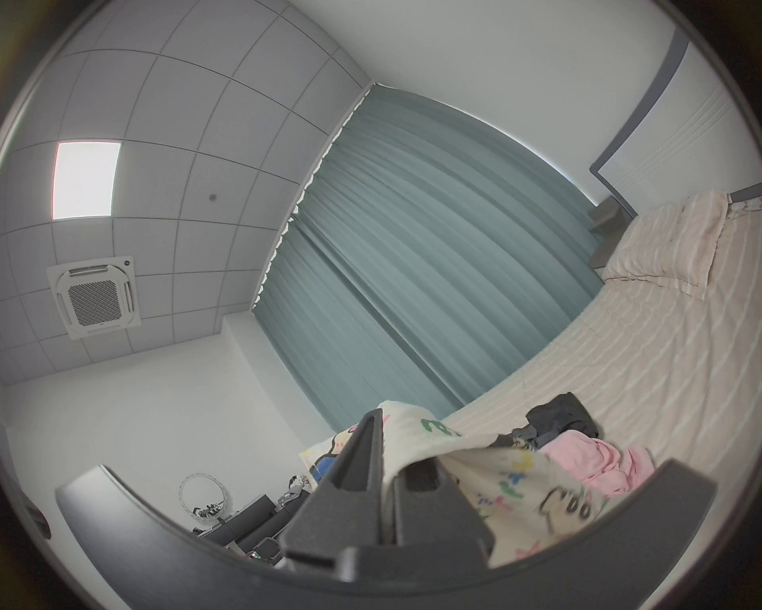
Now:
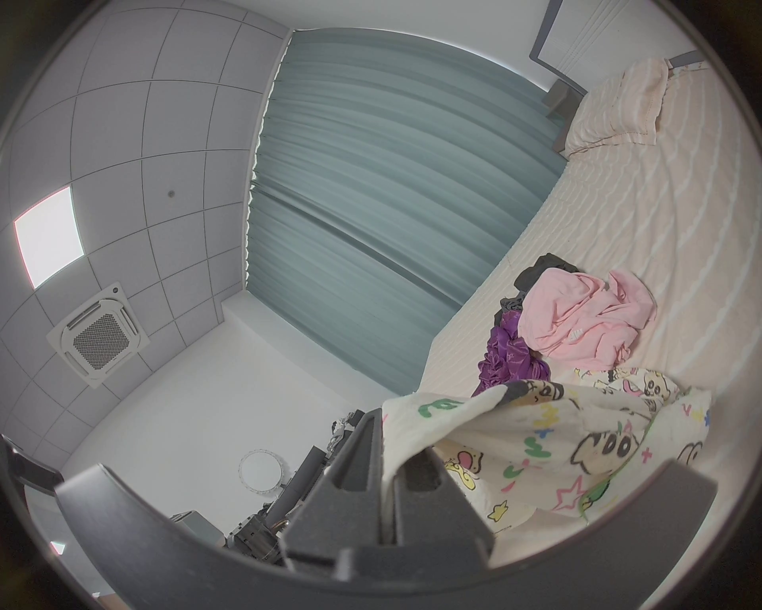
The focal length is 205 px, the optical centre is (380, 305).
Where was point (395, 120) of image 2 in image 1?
[444, 202]
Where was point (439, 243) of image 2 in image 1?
[455, 335]
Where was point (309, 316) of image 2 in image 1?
[303, 362]
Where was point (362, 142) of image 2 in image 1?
[407, 215]
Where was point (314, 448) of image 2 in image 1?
[265, 497]
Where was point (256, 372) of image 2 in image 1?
[232, 396]
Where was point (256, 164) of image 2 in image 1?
[302, 200]
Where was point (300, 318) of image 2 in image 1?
[294, 360]
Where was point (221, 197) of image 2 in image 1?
[258, 219]
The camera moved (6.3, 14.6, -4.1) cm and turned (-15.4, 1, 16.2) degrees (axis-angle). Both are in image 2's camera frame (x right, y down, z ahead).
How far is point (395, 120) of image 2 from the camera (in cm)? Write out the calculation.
Match in image 1: (444, 202)
Lens distortion: too large to triangulate
Depth by eye ≈ 115.3 cm
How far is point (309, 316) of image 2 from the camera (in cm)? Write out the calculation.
Match in image 1: (303, 362)
Lens distortion: small
Corrected for the turn = (303, 362) rotated by (15.4, -1, -16.2) degrees = (313, 325)
Shift in y = 325 - 316 = 9 px, too small to triangulate
Depth by eye ≈ 251.1 cm
